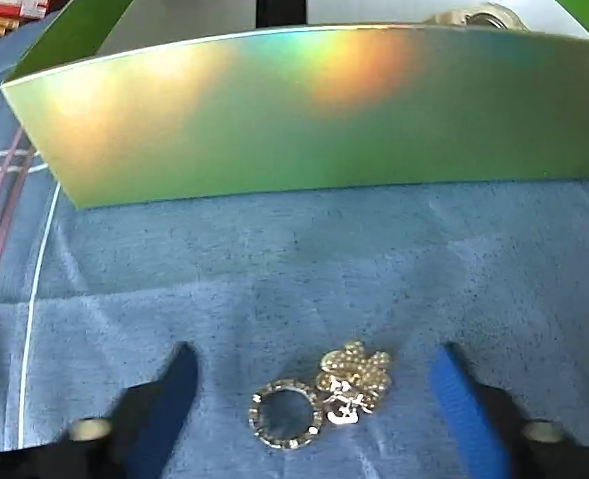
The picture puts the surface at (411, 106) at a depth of 132 mm.
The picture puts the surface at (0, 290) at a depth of 155 mm.
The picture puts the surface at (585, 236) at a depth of 146 mm.
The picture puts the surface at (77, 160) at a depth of 148 mm.
